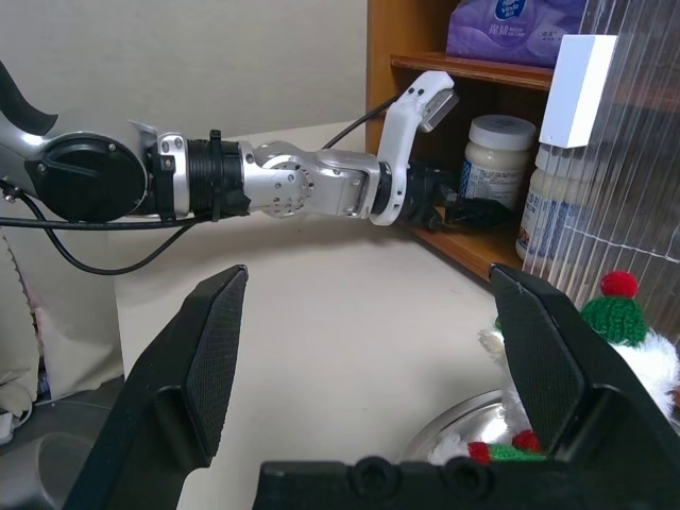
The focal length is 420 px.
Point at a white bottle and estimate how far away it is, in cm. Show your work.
Pixel: (502, 138)
Opposite edges: (486, 197), (506, 116)
Size in pixels = sqrt((506 - 486)**2 + (197 - 116)**2) = 83 px
Real size ~ 6.8 cm
Depth = focal length * real size / size in pixels = 420 * 6.8 / 83 = 34.4 cm
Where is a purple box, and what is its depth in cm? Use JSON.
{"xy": [502, 31], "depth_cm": 29.1}
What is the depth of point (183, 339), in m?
0.075
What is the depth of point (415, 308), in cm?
30.6
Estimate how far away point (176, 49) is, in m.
0.819
